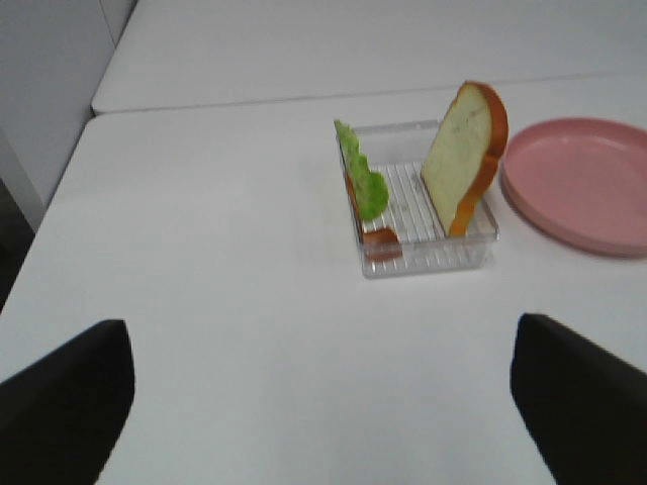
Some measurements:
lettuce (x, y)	x=361, y=182
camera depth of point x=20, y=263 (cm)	57.9
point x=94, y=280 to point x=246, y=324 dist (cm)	16.7
